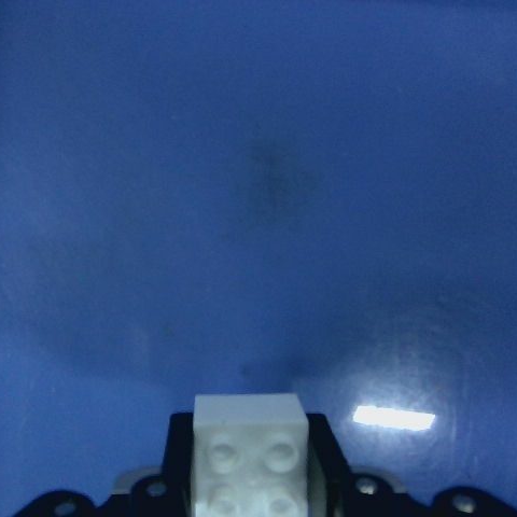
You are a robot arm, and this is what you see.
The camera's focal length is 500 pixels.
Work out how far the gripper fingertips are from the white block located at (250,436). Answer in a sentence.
The straight-line distance between the gripper tips and the white block located at (250,436) is 2.5 cm.

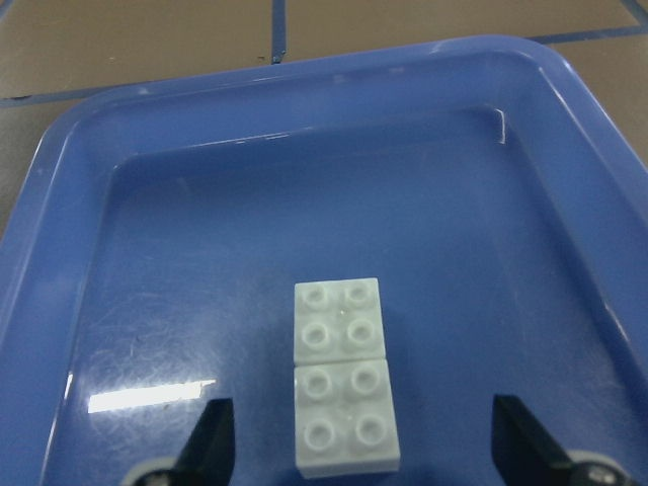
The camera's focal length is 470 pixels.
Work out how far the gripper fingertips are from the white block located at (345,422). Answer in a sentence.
The straight-line distance between the gripper tips and the white block located at (345,422) is 1.3 cm.

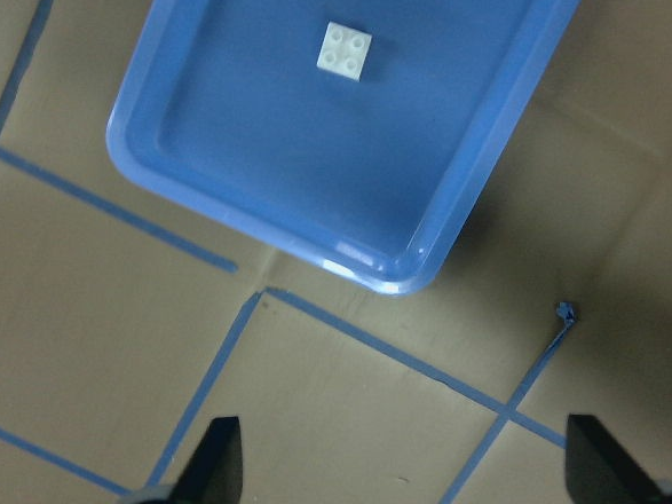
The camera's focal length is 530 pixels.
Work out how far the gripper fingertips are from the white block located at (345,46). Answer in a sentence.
The straight-line distance between the gripper tips and the white block located at (345,46) is 28.9 cm.

